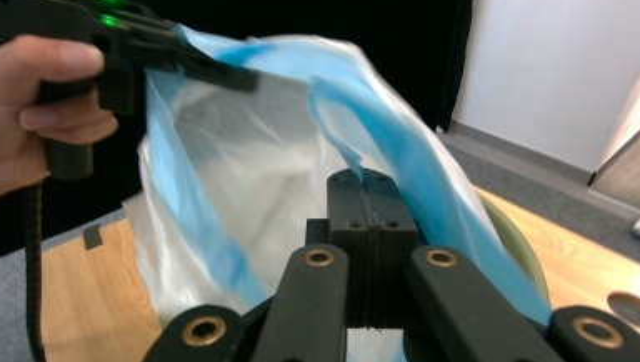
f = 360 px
Query: Next: depth of point x=625, y=29 minus depth of point x=125, y=307. Reply in plain English.
Result: Estimated 0.92 metres.
Query: Next: depth of point x=457, y=147 minus depth of point x=79, y=191. Reply in plain English.
Result: Estimated 0.79 metres.
Query: Next: depth of point x=524, y=100 minus depth of point x=560, y=27. Reply in plain English.
Result: Estimated 0.23 metres.
Query: Guess how far point x=475, y=100 is from the lens. Reply in plain English.
Result: About 1.90 metres from the camera.
